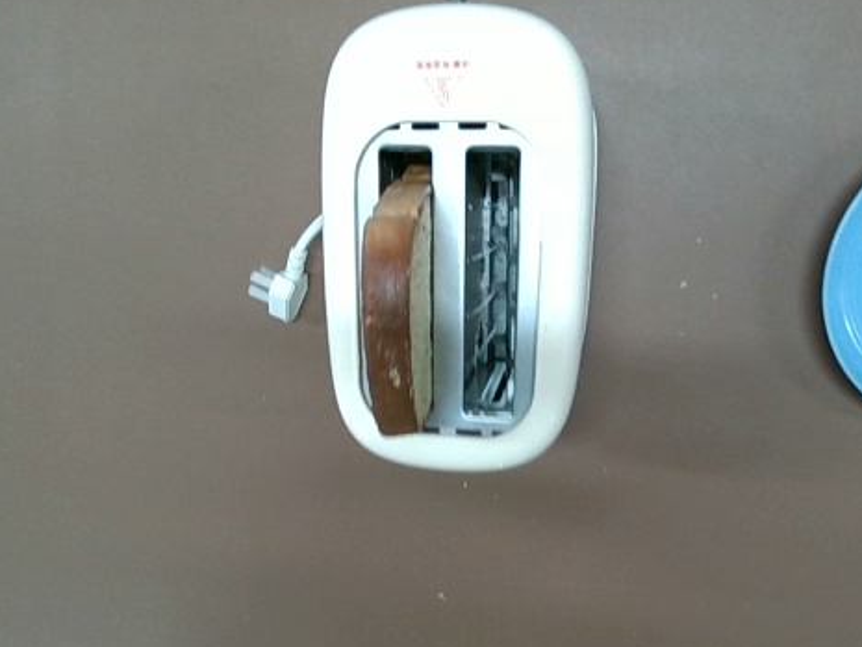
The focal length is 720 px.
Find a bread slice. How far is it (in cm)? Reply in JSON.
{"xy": [397, 234], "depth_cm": 28.2}
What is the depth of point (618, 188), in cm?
47.3
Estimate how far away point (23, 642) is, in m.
0.672
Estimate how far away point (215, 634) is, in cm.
63.4
